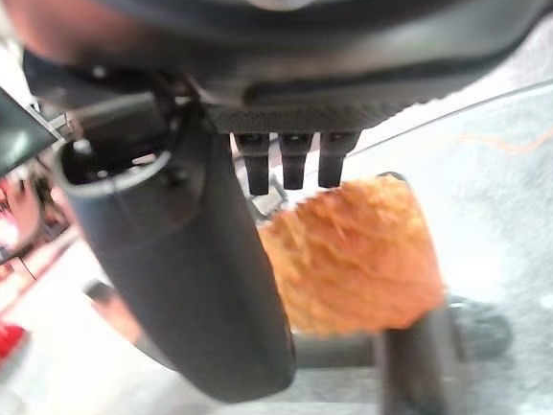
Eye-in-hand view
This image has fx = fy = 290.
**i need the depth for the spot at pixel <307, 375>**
18.1 centimetres, roughly.

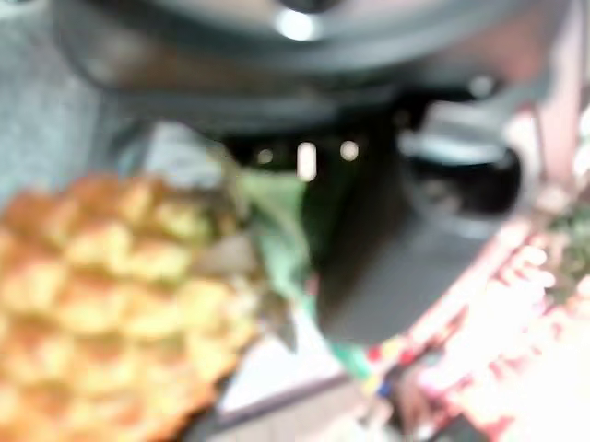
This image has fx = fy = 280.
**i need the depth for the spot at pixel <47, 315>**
10.0 centimetres, roughly.

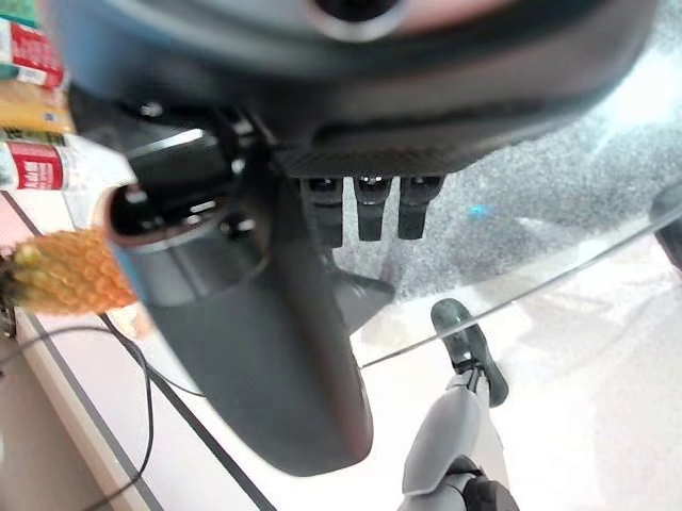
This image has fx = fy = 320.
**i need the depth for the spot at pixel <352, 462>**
8.6 centimetres, roughly.

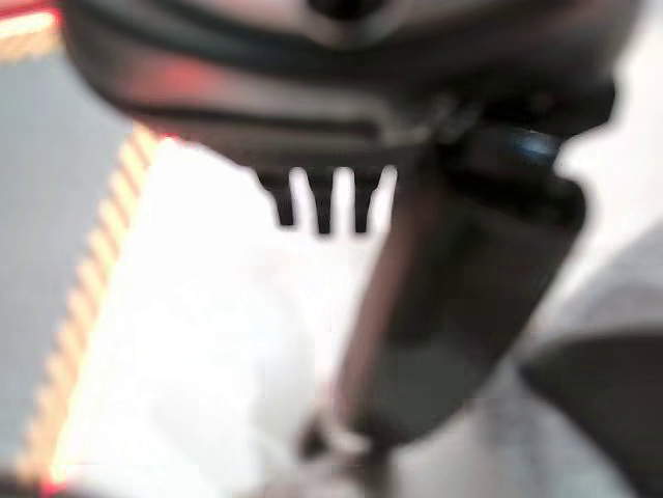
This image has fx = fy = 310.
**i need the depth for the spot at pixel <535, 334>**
39.5 centimetres, roughly.

